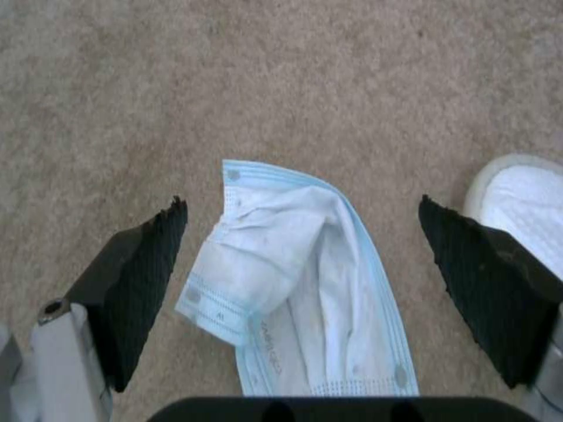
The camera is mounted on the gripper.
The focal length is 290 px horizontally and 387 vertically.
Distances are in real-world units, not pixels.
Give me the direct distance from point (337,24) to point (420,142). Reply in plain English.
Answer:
Measured in 3D, the distance from point (337,24) to point (420,142) is 10.6 centimetres.
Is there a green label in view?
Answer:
No.
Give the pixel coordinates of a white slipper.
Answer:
(525,205)
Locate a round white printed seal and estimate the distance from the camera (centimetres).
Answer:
This image doesn't seem to have a round white printed seal in it.
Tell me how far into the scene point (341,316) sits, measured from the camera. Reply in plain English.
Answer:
The camera is separated from point (341,316) by 15.9 centimetres.
